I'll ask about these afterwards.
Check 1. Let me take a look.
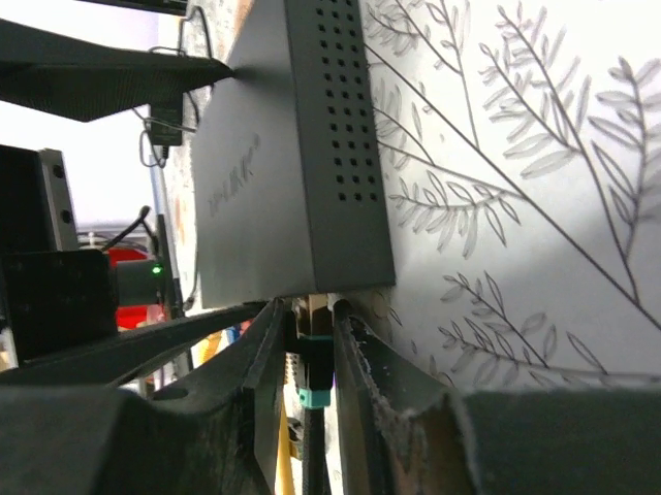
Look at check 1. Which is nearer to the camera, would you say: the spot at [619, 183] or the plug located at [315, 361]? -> spot at [619, 183]
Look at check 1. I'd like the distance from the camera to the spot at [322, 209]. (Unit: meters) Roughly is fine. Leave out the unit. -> 0.12
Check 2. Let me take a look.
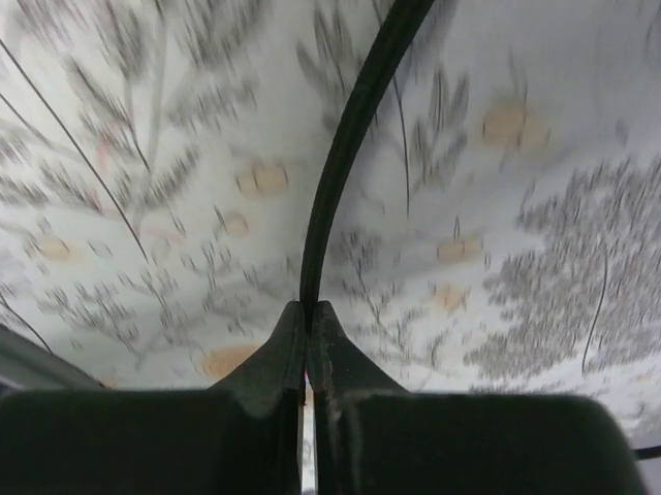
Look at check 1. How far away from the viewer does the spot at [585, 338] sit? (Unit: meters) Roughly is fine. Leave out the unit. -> 0.08
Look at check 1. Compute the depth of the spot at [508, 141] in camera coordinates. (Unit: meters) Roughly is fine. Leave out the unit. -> 0.09
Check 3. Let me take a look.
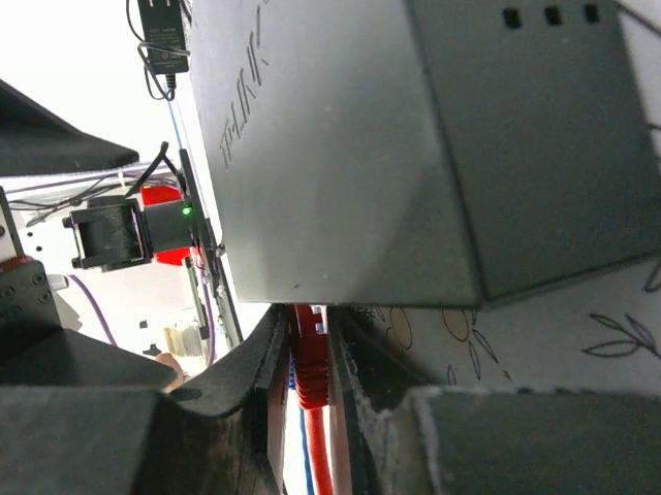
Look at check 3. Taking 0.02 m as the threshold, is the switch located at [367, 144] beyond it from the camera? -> yes
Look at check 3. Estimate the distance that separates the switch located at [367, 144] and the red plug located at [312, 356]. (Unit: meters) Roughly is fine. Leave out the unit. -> 0.09
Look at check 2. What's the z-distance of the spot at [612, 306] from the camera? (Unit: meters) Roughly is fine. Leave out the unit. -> 0.19
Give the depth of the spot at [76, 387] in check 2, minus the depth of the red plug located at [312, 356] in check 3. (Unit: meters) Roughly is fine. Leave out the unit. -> 0.06
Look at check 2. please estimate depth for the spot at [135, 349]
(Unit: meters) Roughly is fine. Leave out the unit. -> 0.18
